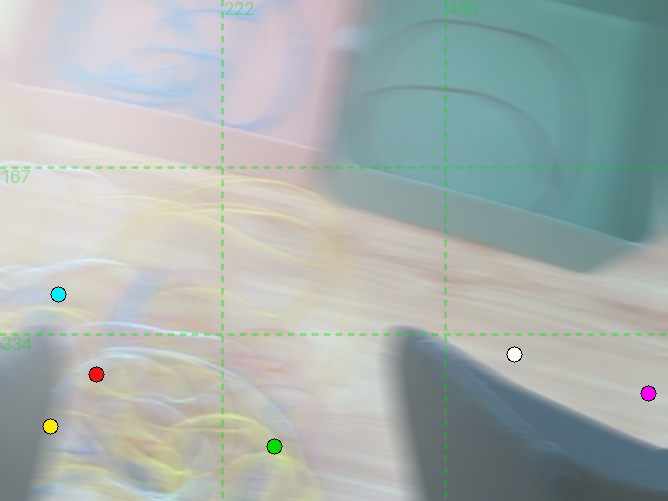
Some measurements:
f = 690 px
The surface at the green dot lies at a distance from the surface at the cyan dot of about 6.3 in.
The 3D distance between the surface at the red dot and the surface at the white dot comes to 9.7 in.
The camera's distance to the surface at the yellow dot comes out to 5.2 in.
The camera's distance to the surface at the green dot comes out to 15.0 in.
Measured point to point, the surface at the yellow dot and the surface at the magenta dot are 14.9 in apart.
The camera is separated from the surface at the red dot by 15.2 in.
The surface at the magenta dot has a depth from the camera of 16.7 in.
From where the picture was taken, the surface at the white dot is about 16.7 in away.
